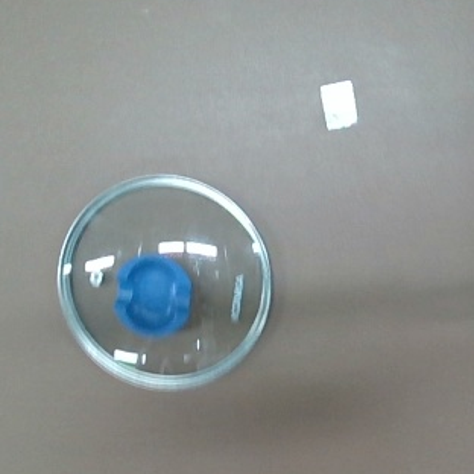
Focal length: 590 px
### Tell me the distance from the camera to the small white tag at column 338, row 101. Use m.
It's 0.451 metres away.

### Set the gripper width for the blue knob at column 152, row 306: how wide is it in m?
I'd put it at 0.052 metres.

### Give me the width of the lid at column 163, row 271, please. Use m.
Just about 0.172 metres.

